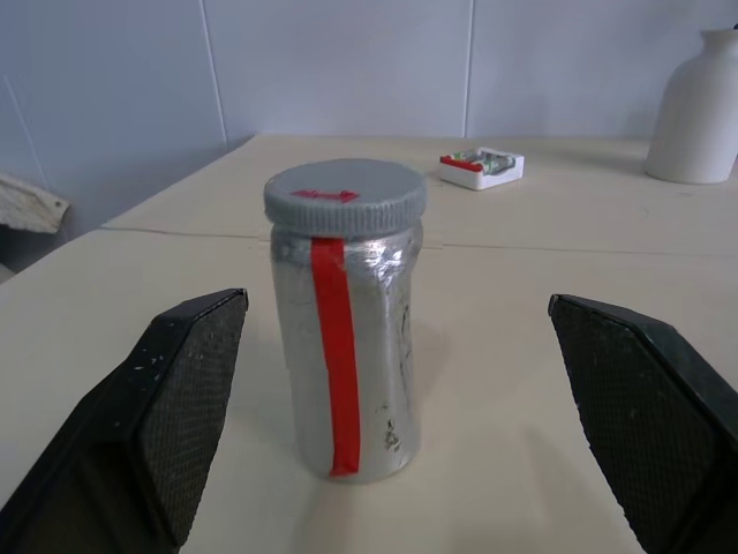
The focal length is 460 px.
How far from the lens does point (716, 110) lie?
1.361ft

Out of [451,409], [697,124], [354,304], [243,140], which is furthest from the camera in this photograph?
[243,140]

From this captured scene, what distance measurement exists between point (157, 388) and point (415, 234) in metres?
0.084

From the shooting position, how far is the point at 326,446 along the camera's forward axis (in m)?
0.146

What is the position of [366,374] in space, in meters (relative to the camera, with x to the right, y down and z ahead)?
(-0.001, 0.028, 0.134)

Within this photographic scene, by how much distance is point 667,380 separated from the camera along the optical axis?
6.6 centimetres

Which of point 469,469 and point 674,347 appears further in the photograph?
point 469,469

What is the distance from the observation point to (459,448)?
0.531ft

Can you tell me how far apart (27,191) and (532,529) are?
0.998 meters

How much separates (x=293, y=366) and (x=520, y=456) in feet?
0.284

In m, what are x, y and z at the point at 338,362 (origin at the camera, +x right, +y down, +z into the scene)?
(-0.009, 0.024, 0.131)

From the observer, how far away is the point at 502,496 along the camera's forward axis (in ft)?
0.476

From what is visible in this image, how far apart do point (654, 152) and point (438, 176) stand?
224 mm

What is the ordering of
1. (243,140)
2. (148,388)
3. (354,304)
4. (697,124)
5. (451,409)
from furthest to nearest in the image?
(243,140)
(697,124)
(451,409)
(354,304)
(148,388)

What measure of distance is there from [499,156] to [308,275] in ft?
1.322

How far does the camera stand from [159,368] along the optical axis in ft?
0.215

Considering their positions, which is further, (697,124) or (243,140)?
(243,140)

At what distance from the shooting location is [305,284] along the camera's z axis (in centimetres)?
12.1

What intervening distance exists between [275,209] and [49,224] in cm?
92.4

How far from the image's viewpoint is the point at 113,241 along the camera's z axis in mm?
336

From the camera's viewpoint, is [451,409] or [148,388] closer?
[148,388]

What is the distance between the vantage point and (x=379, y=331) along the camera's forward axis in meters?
0.129

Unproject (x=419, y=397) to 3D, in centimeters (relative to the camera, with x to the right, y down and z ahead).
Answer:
(2.0, 4.7, 18.2)
